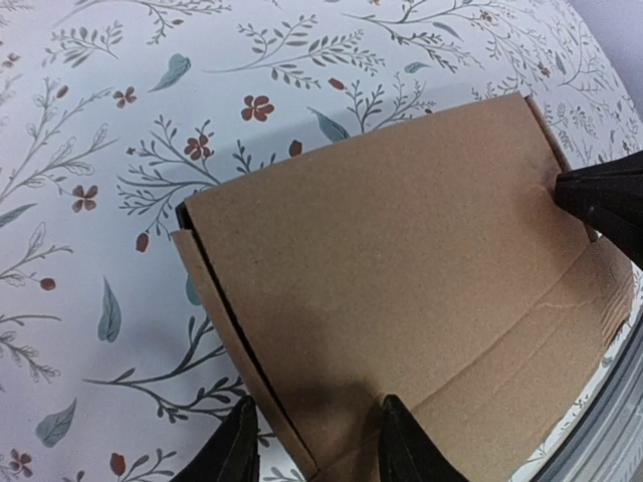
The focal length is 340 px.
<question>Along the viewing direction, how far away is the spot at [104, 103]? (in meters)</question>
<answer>It's 0.139 meters away.</answer>
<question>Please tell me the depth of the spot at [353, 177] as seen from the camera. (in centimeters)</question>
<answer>Roughly 10.9 centimeters from the viewpoint.</answer>
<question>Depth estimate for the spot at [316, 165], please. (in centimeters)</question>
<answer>It's roughly 10.6 centimeters from the lens.</answer>
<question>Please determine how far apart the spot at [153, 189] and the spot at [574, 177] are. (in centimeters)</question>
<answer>19.1 centimeters or so.</answer>
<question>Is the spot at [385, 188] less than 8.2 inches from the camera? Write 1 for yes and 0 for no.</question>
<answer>1</answer>
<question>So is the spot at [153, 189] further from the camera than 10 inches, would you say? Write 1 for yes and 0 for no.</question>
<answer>0</answer>
